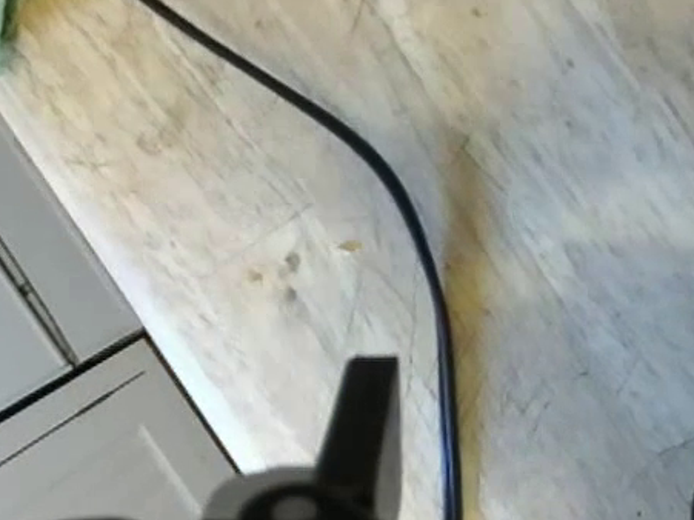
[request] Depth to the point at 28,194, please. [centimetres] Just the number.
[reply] 157.8
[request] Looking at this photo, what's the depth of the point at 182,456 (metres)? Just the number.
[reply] 1.642
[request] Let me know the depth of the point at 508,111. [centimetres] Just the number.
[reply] 35.7
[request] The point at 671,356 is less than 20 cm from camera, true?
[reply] No
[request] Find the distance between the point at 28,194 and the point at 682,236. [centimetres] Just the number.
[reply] 134.5
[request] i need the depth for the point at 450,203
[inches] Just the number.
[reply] 14.9
